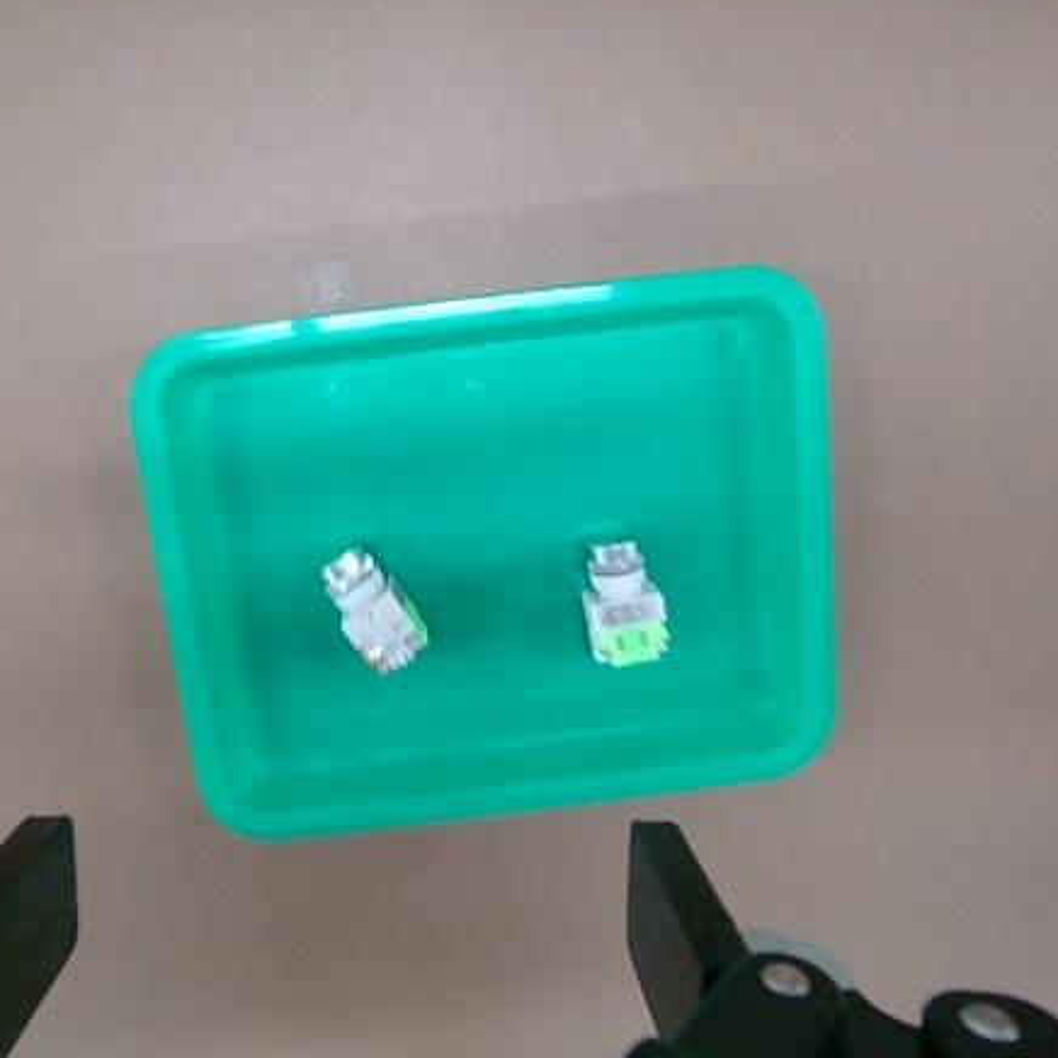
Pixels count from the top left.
In this image, the depth of the green tray seen at x=481, y=416 is roughly 0.473 meters.
The green tray seen at x=481, y=416 has a width of 0.330 meters.
